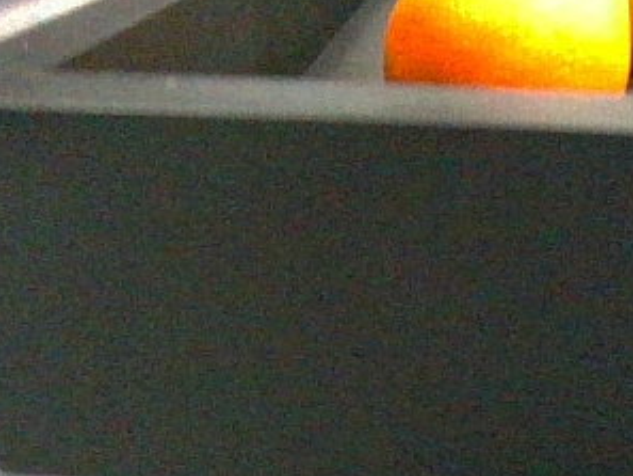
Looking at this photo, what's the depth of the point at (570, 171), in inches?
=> Looks like 6.5 inches.
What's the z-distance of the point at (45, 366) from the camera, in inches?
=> It's about 8.0 inches away.
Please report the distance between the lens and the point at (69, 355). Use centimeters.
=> Around 20.2 centimeters.
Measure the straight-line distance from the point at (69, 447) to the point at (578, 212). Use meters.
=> It's about 0.135 meters.
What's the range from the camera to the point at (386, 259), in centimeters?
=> Maybe 17.8 centimeters.
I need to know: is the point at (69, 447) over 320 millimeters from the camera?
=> nope
